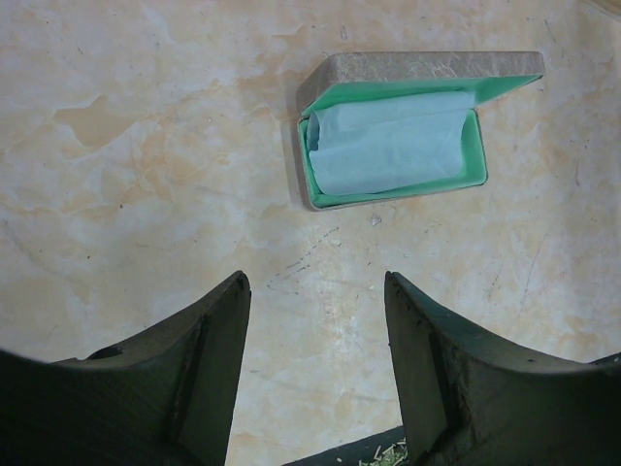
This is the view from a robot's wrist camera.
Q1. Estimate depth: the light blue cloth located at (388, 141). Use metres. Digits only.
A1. 0.292

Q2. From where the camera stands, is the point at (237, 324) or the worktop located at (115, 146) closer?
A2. point at (237, 324)

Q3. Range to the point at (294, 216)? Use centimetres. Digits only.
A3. 27.2

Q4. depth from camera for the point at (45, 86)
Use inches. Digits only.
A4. 8.7

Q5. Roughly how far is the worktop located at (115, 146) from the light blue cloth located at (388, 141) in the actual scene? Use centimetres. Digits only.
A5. 19.0

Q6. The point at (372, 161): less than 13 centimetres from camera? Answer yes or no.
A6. No

